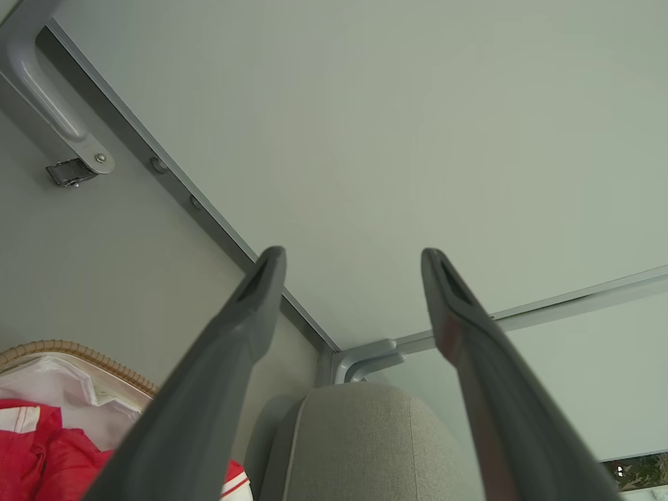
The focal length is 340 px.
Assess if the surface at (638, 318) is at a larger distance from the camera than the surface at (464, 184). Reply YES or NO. YES
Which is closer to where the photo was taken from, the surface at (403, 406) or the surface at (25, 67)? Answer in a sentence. The surface at (25, 67) is nearer.
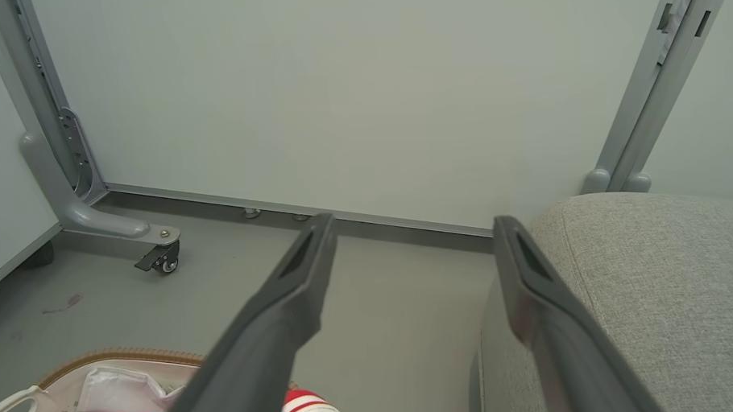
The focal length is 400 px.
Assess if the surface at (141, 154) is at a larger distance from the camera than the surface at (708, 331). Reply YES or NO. YES
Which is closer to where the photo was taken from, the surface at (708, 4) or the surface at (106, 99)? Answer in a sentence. The surface at (708, 4) is nearer.
